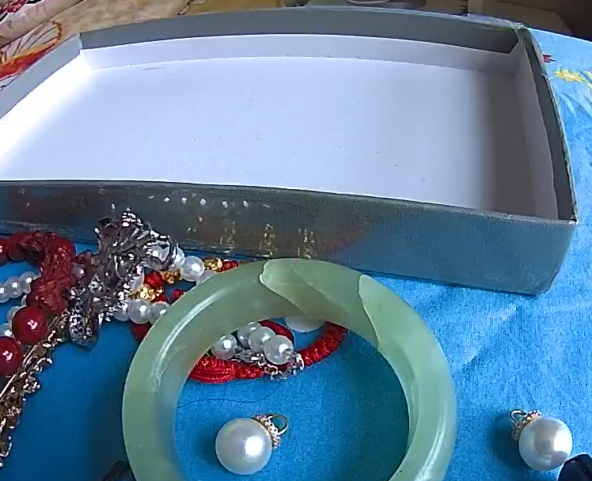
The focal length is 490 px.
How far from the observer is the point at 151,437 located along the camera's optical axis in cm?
9.7

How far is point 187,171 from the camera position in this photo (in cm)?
20.0

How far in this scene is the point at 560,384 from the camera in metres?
0.116

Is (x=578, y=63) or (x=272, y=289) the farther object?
(x=578, y=63)

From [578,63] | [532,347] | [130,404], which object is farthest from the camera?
[578,63]

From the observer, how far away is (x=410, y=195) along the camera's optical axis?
0.174m

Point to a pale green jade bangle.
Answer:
[430, 441]

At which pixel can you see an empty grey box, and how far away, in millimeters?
(240, 224), 146 millimeters

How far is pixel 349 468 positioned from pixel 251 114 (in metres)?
0.172

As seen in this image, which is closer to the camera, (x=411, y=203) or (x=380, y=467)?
(x=380, y=467)

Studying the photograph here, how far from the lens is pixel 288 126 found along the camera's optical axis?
21.8 centimetres

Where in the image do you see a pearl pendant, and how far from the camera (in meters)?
(242, 445), 0.103 meters

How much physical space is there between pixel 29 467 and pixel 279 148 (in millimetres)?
152

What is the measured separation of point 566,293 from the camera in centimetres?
13.8

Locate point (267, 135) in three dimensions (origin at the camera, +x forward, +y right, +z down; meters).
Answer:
(0.213, -0.013, -0.047)

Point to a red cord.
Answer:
[272, 372]

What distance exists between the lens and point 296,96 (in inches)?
9.40

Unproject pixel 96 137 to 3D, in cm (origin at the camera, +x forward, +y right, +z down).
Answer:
(23.7, -10.4, -5.7)

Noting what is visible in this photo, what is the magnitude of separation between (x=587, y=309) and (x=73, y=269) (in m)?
0.165

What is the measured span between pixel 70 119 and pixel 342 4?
0.729 m

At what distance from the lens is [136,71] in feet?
0.972
